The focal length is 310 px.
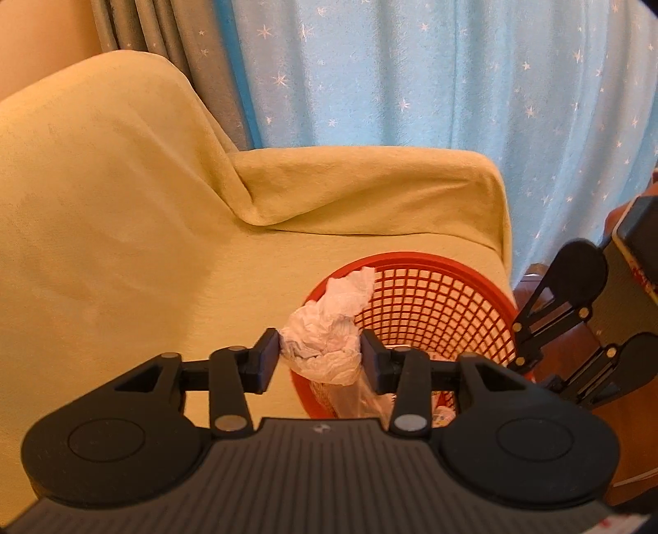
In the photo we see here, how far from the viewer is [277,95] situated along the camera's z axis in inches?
23.42

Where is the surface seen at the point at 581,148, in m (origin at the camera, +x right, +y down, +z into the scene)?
(0.652, -0.301, 0.551)

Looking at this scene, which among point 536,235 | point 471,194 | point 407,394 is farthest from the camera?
point 536,235

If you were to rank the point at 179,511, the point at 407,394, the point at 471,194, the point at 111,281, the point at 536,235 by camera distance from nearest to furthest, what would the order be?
the point at 179,511, the point at 407,394, the point at 111,281, the point at 471,194, the point at 536,235

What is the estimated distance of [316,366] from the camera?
0.442 ft

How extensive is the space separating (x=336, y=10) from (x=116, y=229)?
0.54 metres

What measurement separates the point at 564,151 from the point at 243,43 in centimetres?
78.1

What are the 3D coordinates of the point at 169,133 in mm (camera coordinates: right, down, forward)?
(-245, -206, 411)

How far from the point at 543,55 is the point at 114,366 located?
948mm

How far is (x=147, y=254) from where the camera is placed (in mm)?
374

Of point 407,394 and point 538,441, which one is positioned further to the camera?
point 407,394

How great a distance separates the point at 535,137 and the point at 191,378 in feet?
2.65

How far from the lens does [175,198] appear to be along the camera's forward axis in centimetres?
43.9

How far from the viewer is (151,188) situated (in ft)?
1.25

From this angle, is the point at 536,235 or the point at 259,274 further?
the point at 536,235

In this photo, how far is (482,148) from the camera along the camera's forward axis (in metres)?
0.66

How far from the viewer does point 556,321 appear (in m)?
0.17

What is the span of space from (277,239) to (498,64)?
0.62m

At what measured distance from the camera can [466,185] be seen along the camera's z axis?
53.6 centimetres

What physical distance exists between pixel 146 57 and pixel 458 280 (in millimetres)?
553

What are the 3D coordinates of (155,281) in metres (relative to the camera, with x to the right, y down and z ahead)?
(-0.241, 0.022, 0.393)

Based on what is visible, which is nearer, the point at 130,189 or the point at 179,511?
the point at 179,511

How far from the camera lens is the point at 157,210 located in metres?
0.40
